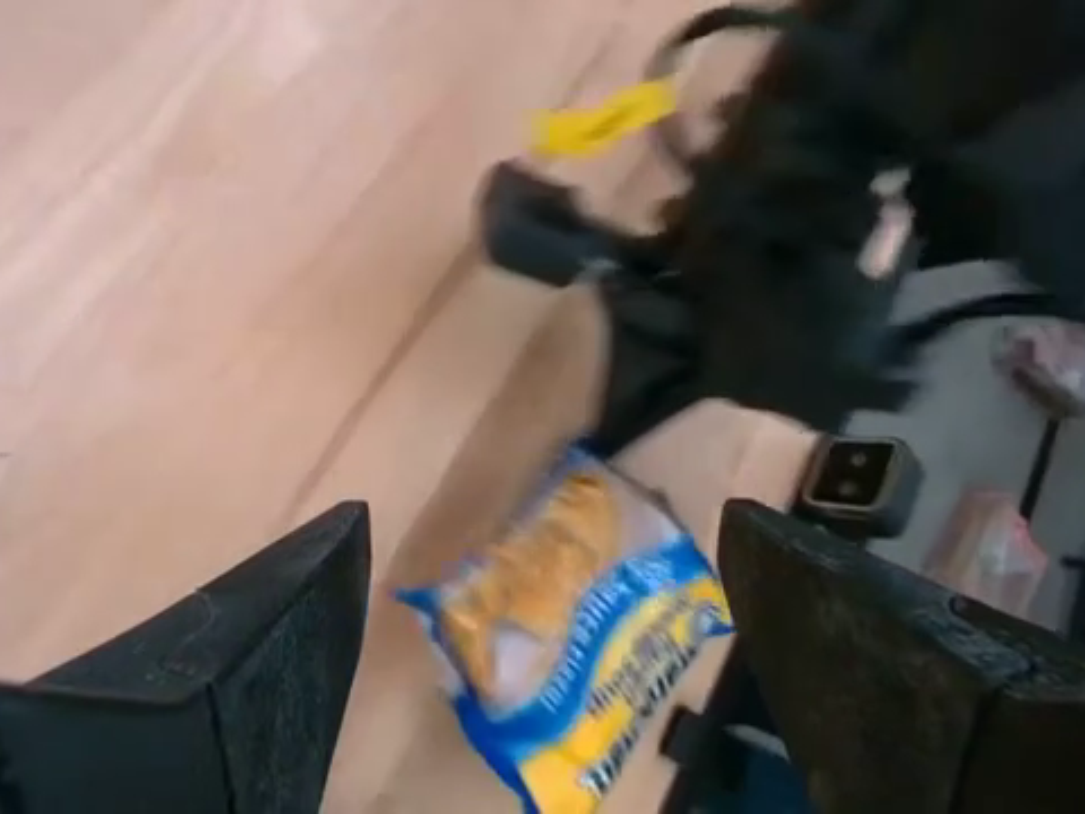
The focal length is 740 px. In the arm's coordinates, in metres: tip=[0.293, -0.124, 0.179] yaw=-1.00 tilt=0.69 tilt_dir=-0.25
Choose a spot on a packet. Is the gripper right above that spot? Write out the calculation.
Packet: at (579, 622)
Where the gripper would land: (253, 510)
Gap right in the image ≈ 0.110 m
Gap up in the image ≈ -0.042 m
Image right, in the arm's axes = (cos(yaw), sin(yaw)) = (cos(-1.00), sin(-1.00)) = (0.540, -0.841)
Image up, in the arm's axes = (-sin(yaw), cos(yaw)) = (0.841, 0.540)
Move = gap right × image right + gap up × image up = 0.110 × (0.540, -0.841) + (-0.042) × (0.841, 0.540) = (0.024, -0.115) m
New position = tip + move = (0.293, -0.124) + (0.024, -0.115) = (0.317, -0.239) m
Distance to move = √(0.024² + (-0.115)²) = 0.117 m
Lined up (within 0.02 m)? 0.117 ≥ 0.02, so no
